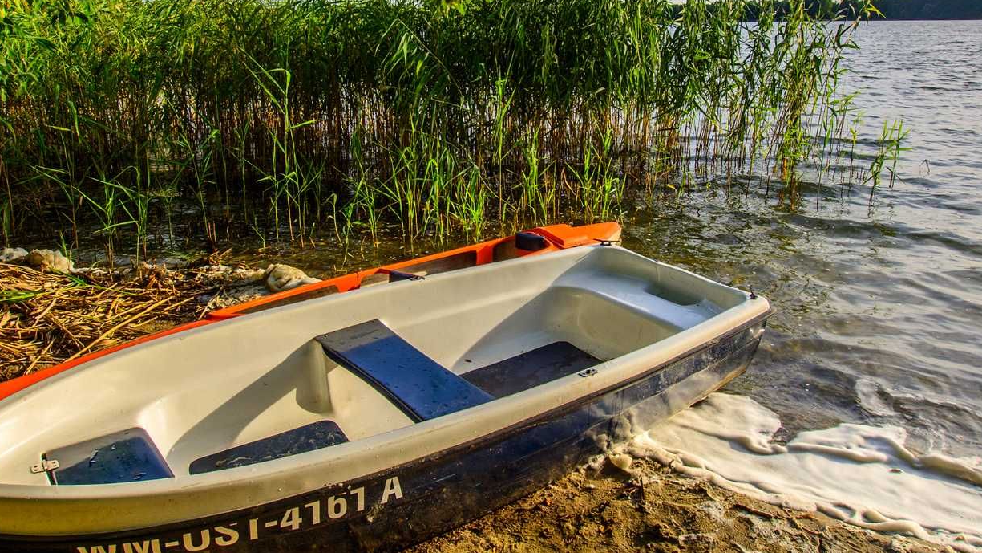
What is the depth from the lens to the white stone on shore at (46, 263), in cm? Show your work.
Opposite edges: (24, 258), (73, 265)
True span across the line of sight ~ 33.9 cm
Apparent span = sqrt((73 - 24)**2 + (265 - 258)**2) = 49 px
Focal length ~ 740 px
Distance from the camera = focal length * true span / apparent span = 740 * 33.9 / 49 = 512.0 cm
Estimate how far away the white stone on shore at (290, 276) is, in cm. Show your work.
Opposite edges: (268, 290), (318, 278)
True span across the line of sight ~ 35.6 cm
Apparent span = sqrt((318 - 268)**2 + (290 - 278)**2) = 51 px
Distance from the camera = focal length * true span / apparent span = 740 * 35.6 / 51 = 516.5 cm
